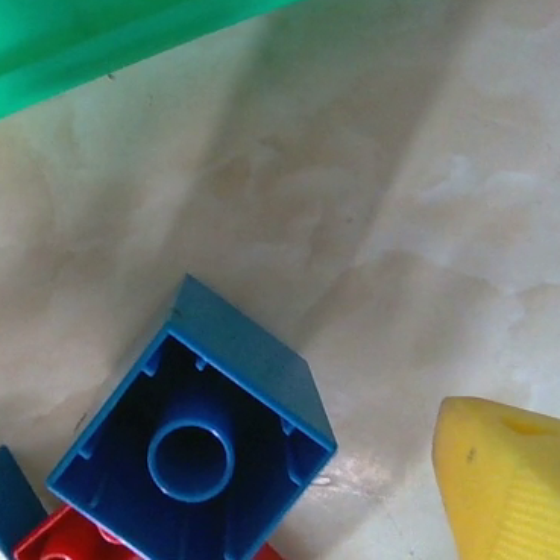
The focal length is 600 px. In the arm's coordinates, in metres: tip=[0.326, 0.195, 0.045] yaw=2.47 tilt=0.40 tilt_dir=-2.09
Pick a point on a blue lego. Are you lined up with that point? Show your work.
Blue lego: at (191, 460)
Spot straight below the gripper: (218, 399)
Offset right in the image ≈ -0.005 m
Offset up in the image ≈ -0.012 m
Image right, in the arm's axes = (cos(yaw), sin(yaw)) = (cos(2.47), sin(2.47)) = (-0.783, 0.622)
Image up, in the arm's axes = (-sin(yaw), cos(yaw)) = (-0.622, -0.783)
Move = offset right × image right + offset up × image up = -0.005 × (-0.783, 0.622) + (-0.012) × (-0.622, -0.783) = (0.011, 0.006) m
Goal = tip + move = (0.326, 0.195) + (0.011, 0.006) = (0.337, 0.201) m
Distance to move = √(0.011² + 0.006²) = 0.013 m
Lined up (within 0.02 m)? 0.013 < 0.02, so yes
